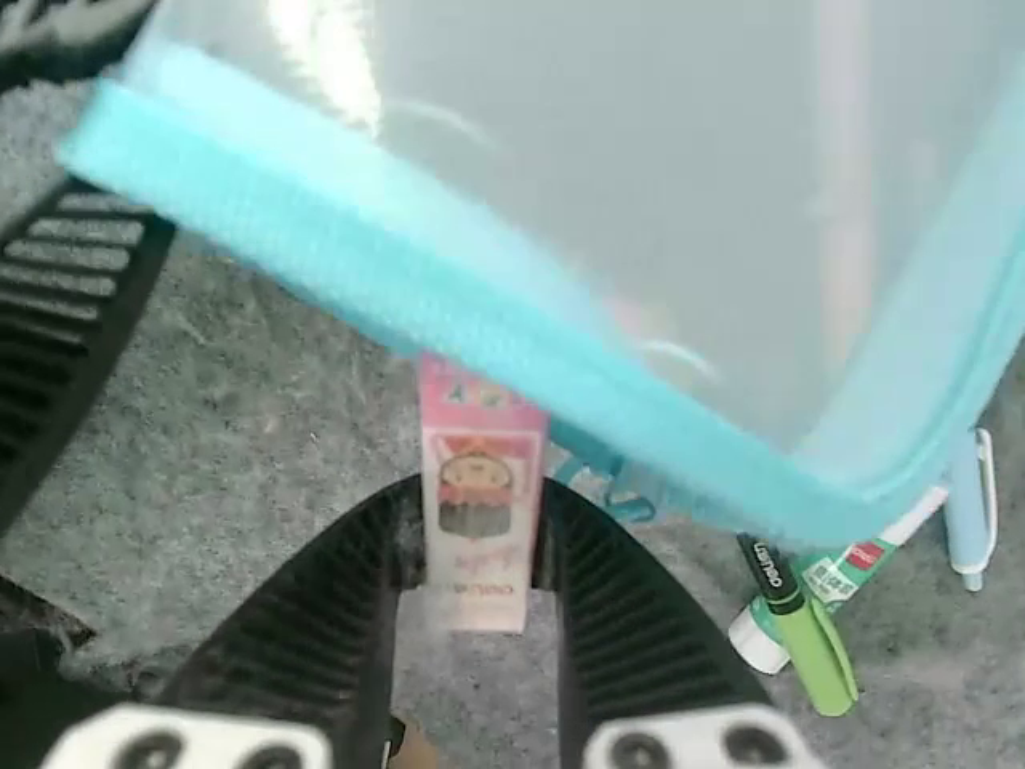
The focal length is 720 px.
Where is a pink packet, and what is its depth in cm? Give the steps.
Position in the image: (486, 436)
Edges: (423, 494), (538, 494)
Size in the image = 538 − 423 = 115 px
True size ≈ 1.8 cm
Distance from the camera = focal length × true size / size in the image = 720 × 1.8 / 115 = 11.3 cm
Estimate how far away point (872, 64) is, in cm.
16.6
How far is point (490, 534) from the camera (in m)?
0.12
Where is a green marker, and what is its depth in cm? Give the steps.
Position in the image: (809, 636)
Edges: (779, 630), (824, 608)
Size in the image = √((824 − 779)² + (630 − 608)²) = 50 px
True size ≈ 1.4 cm
Distance from the camera = focal length × true size / size in the image = 720 × 1.4 / 50 = 20.2 cm
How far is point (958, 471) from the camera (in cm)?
20.9
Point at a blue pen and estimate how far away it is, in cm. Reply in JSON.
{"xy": [969, 513], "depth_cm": 21.5}
